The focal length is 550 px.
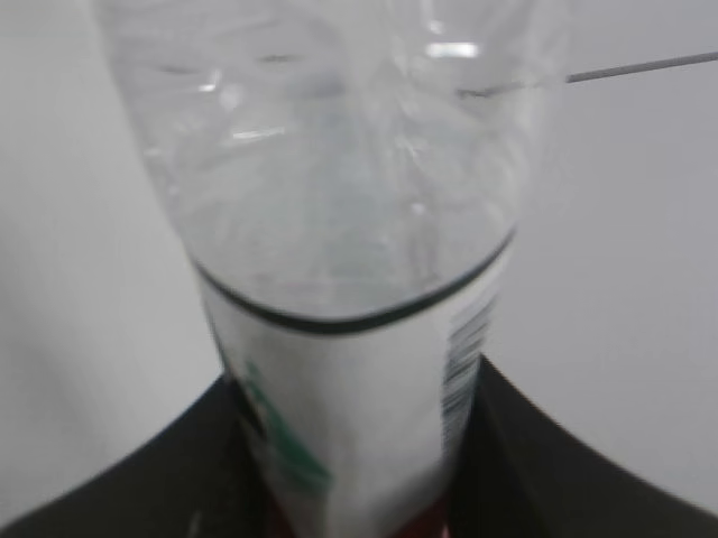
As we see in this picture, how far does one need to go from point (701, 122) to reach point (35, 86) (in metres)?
0.35

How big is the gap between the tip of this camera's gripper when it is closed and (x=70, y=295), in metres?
0.12

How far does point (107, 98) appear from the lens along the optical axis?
223mm

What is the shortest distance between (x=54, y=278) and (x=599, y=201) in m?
0.29

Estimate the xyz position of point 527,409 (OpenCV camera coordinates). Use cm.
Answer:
(2.6, 2.5, 8.6)

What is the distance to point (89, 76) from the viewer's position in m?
0.21

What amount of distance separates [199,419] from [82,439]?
0.14 metres

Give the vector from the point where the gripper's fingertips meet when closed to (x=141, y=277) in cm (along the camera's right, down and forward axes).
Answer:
(-8.8, -1.4, 10.4)

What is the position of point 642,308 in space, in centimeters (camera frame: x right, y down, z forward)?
(16.1, 3.4, 31.8)

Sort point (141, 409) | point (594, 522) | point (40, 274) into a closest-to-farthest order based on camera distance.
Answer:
point (594, 522) → point (40, 274) → point (141, 409)

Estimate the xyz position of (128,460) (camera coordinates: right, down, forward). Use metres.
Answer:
(-0.031, 0.028, 0.073)

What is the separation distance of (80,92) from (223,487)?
0.18m

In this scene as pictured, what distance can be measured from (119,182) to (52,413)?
90mm

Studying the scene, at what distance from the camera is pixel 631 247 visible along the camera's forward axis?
323 mm

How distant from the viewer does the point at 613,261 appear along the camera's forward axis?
32.2 cm

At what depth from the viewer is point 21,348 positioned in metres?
0.17

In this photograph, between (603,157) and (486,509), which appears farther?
(603,157)

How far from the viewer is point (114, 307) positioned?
0.21 metres

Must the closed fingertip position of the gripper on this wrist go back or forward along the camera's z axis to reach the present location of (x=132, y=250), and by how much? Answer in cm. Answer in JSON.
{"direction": "forward", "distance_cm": 10.1}

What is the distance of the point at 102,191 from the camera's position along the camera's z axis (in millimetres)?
209

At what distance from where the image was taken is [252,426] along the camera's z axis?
8.7cm

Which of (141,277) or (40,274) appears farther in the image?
(141,277)

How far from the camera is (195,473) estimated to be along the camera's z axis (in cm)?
6.9

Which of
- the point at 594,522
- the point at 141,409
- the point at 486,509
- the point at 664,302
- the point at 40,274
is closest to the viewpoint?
the point at 594,522

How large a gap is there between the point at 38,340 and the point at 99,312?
0.03 m

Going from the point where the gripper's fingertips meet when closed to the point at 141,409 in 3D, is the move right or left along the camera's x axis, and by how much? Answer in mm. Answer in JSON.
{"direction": "left", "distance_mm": 86}
